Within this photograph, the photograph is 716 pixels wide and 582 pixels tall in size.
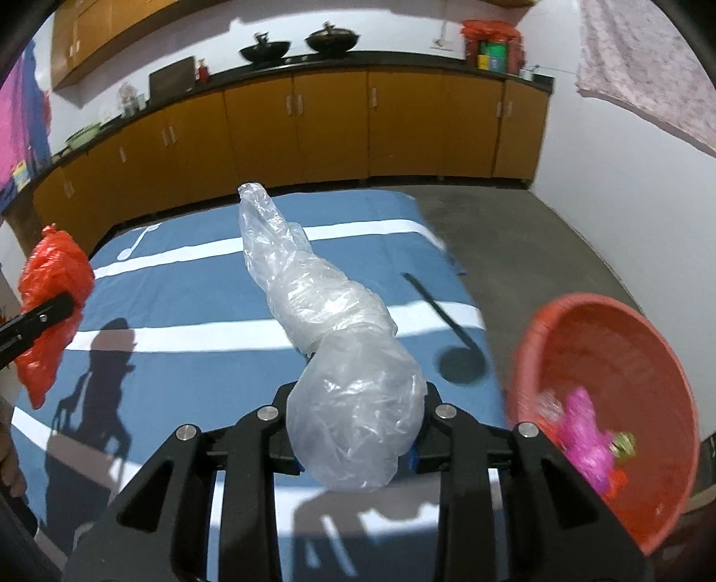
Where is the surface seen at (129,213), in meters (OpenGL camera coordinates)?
(-1.603, 0.547, -1.387)

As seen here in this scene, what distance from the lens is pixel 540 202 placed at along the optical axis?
1.48 metres

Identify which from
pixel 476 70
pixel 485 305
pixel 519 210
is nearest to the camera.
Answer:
pixel 485 305

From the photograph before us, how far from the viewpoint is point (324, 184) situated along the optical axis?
155.8cm

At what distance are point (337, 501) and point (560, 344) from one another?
0.926ft

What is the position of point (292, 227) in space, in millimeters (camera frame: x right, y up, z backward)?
(-39, 38, -161)

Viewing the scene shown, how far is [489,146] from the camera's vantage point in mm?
1375

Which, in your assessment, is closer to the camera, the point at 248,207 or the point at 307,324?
the point at 307,324

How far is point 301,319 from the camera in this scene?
10.5cm

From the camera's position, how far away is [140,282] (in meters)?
0.26

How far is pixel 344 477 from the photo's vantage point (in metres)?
0.06

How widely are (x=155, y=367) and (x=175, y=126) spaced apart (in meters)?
1.59

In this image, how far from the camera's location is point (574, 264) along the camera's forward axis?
1031 mm

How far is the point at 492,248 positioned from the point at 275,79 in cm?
134.4

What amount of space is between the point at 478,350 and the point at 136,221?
7.315 feet

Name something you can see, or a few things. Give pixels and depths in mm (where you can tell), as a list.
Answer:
- grey floor (515,233): 1207 mm
- crumpled clear plastic bag (331,331)
- orange-red basin (627,381)

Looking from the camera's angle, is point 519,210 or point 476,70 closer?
point 476,70

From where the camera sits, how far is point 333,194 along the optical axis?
38.0 centimetres
